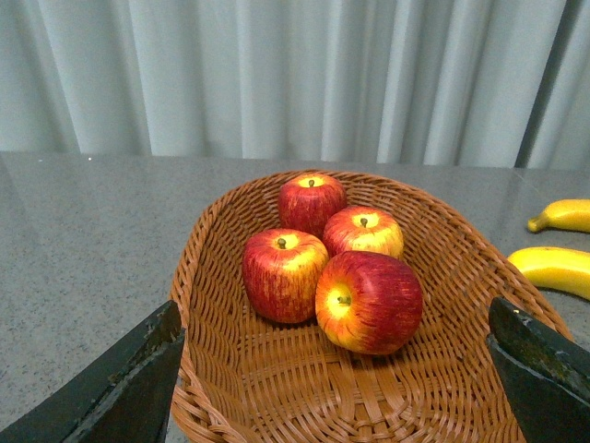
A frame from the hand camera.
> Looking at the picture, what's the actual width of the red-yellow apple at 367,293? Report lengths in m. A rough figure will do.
0.07 metres.
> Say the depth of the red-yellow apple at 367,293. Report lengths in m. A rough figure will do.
0.22 metres.
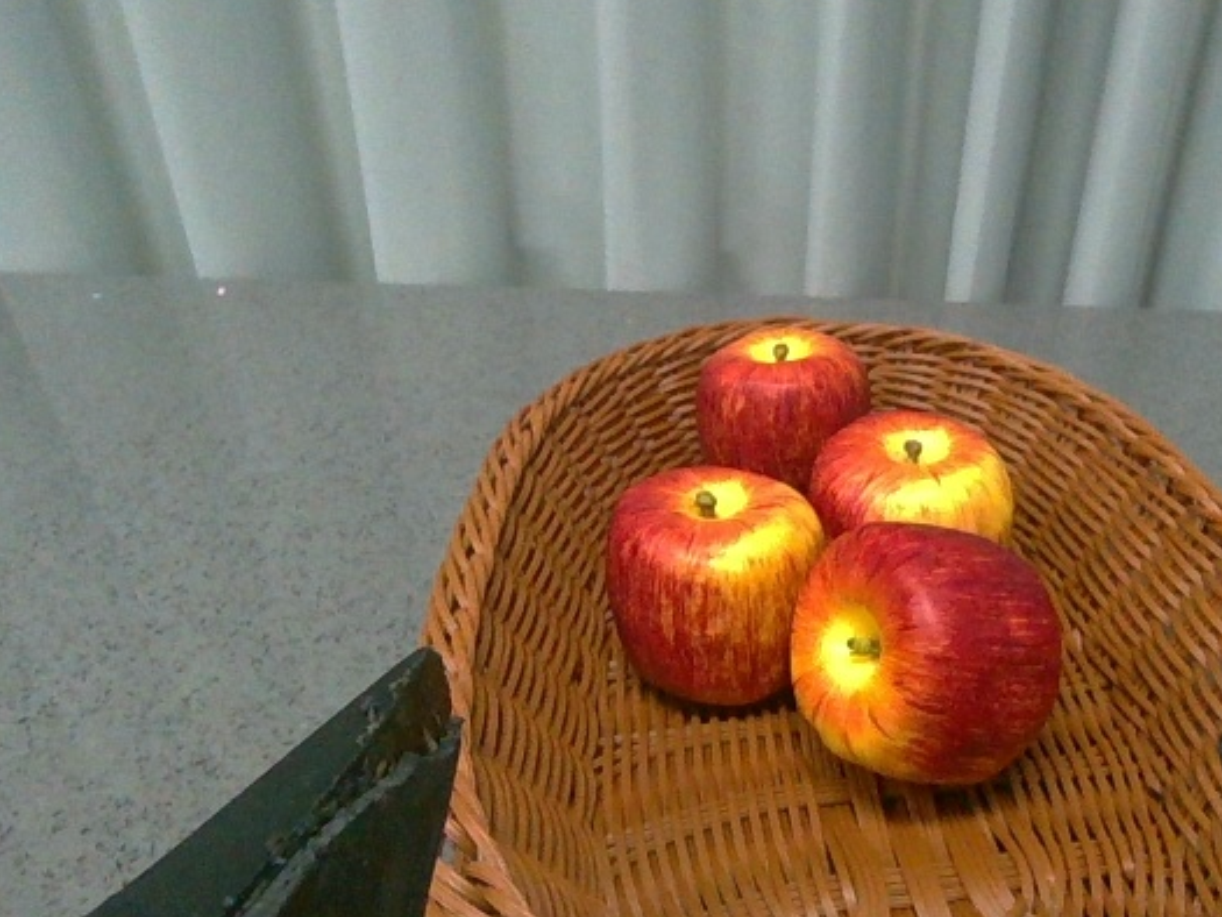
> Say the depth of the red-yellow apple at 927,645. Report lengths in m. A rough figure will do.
0.22 metres.
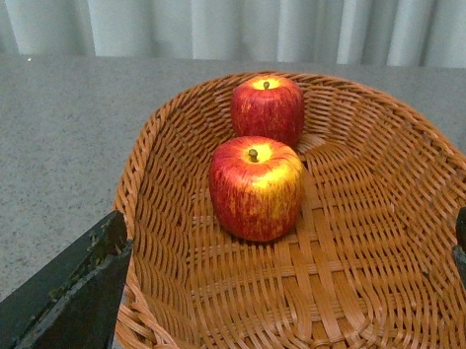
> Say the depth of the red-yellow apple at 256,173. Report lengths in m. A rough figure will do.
0.26 metres.
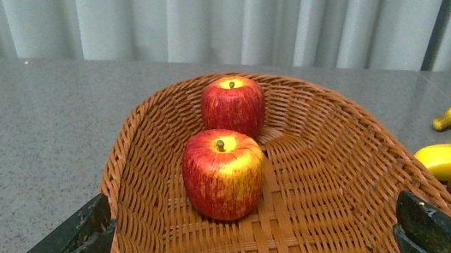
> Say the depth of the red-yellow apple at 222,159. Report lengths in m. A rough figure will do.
0.26 metres.
